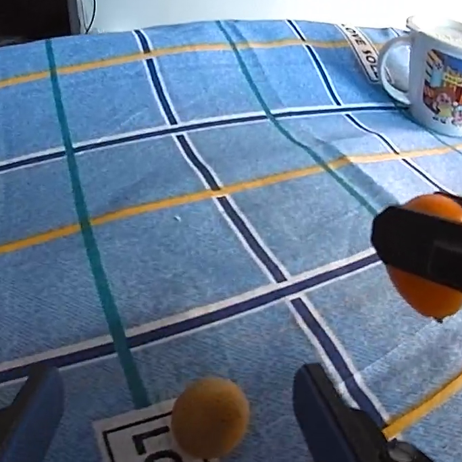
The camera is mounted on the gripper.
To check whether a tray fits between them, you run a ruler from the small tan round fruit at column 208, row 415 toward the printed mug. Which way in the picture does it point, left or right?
Right.
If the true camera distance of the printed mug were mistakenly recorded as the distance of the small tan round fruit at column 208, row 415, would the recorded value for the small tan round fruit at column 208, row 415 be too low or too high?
Too high.
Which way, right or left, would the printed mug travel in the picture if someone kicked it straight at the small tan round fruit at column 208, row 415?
Left.
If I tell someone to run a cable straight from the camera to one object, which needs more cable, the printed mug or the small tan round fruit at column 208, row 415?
The printed mug.
